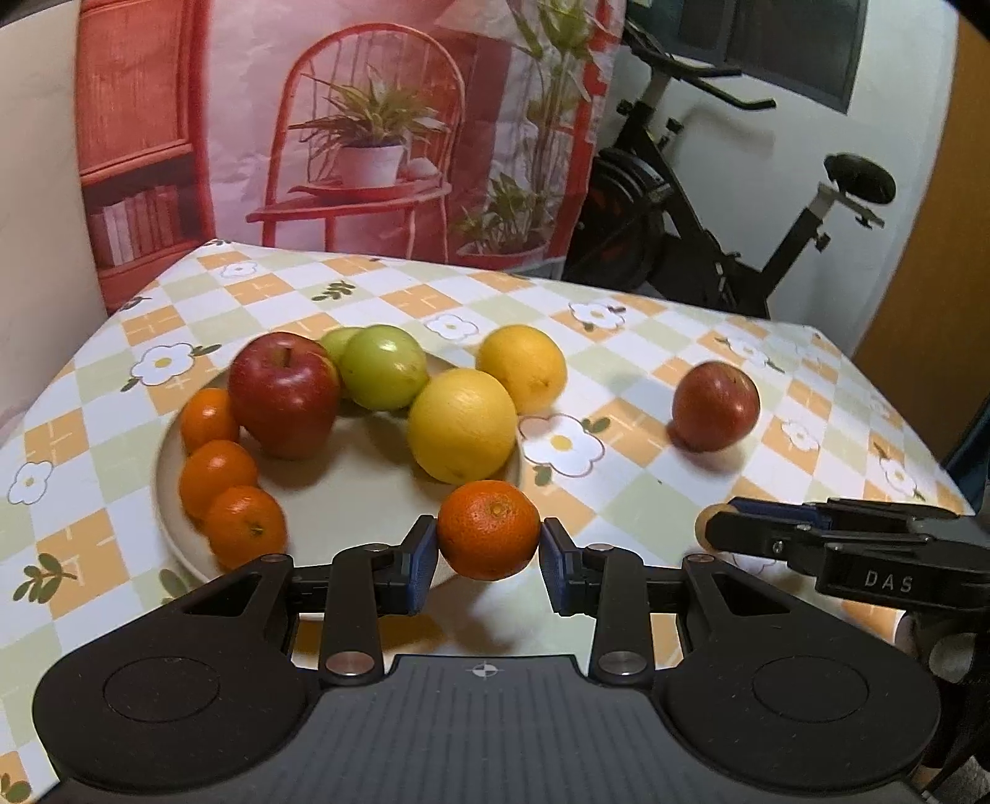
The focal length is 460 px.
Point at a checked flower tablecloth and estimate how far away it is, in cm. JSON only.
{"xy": [625, 495], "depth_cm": 26.5}
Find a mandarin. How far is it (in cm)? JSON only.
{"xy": [487, 529], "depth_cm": 14.4}
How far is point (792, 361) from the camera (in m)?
0.459
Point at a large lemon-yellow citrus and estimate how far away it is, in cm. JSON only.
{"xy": [461, 424], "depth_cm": 21.7}
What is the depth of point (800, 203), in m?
1.073
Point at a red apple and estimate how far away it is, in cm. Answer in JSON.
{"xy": [283, 393], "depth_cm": 20.7}
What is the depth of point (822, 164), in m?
0.962
